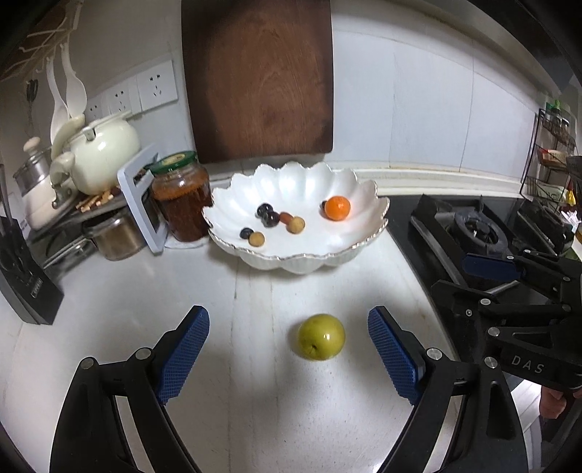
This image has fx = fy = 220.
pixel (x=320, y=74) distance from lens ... 30.8 cm.
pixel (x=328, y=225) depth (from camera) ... 37.4 cm.
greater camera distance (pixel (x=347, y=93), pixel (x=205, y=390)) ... Pixel (x=347, y=93).
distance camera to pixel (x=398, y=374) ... 7.1 cm.
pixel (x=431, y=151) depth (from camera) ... 44.4 cm.
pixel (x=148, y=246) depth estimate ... 37.8 cm.
